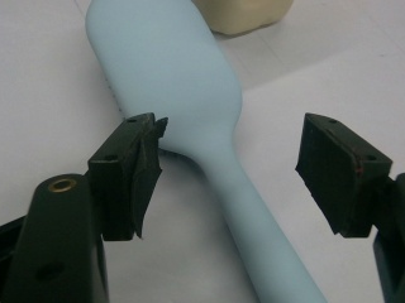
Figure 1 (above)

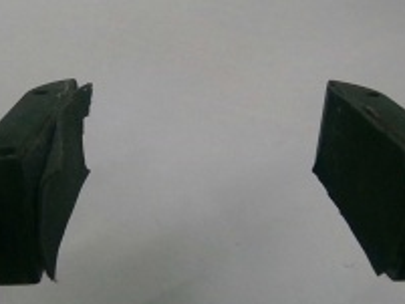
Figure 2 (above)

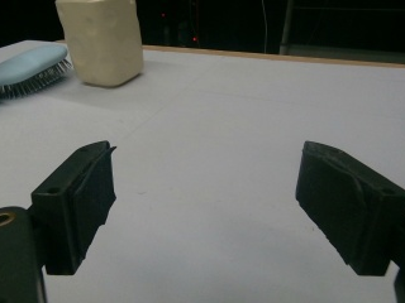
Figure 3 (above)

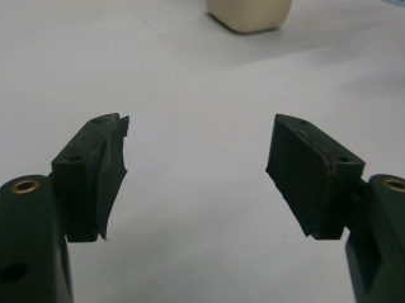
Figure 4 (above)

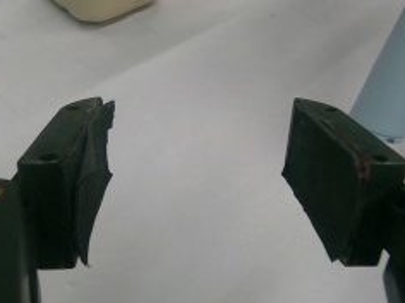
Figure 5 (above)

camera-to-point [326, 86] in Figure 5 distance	274 mm
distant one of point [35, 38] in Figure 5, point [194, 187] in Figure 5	point [35, 38] in Figure 5
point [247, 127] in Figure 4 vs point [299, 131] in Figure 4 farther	point [247, 127] in Figure 4
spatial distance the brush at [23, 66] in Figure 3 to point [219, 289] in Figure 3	367 mm
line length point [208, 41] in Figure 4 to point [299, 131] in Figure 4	234 mm
